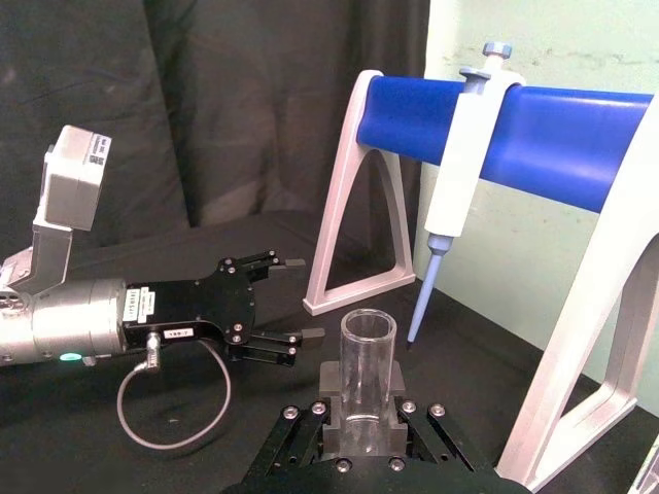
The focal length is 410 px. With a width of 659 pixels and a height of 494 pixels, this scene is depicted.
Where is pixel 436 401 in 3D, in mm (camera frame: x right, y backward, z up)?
(102, -383, -147)

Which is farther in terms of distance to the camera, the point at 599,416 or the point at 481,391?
the point at 481,391

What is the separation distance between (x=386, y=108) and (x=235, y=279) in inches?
8.62

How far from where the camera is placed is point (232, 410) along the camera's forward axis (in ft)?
1.21

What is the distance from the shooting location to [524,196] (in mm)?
721

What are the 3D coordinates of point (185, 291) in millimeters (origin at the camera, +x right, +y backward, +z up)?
(-114, -323, -35)

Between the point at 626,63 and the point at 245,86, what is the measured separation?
56.8 cm

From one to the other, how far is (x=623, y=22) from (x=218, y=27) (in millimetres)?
581

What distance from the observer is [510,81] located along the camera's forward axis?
0.918 feet

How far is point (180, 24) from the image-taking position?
61.5 centimetres

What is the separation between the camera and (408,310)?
51.4 cm

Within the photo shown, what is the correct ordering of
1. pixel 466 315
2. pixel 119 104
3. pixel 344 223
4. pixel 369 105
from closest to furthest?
1. pixel 369 105
2. pixel 466 315
3. pixel 119 104
4. pixel 344 223

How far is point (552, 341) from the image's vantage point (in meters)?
0.26

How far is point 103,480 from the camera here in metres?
0.31

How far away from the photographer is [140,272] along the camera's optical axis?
0.59m

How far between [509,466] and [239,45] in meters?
0.68

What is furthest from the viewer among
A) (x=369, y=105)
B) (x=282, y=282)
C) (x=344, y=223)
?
(x=344, y=223)

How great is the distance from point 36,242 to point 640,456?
0.47 meters

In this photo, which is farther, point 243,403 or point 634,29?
point 634,29

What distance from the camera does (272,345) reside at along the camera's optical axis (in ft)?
1.04

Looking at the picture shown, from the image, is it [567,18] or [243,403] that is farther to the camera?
[567,18]

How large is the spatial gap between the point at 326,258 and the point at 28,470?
33.0 centimetres

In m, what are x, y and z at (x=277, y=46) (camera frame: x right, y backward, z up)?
(-0.087, -0.684, 0.341)
